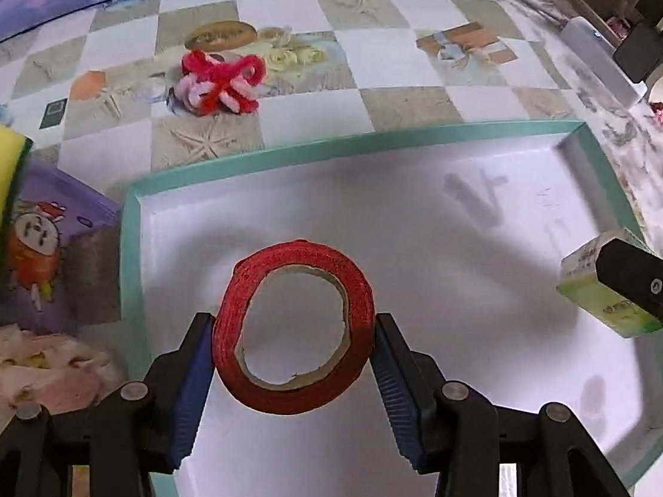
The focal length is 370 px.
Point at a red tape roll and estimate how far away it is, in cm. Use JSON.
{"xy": [313, 390], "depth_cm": 10.8}
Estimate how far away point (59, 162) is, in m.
0.198
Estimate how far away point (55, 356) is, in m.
0.130
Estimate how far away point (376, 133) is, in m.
0.172
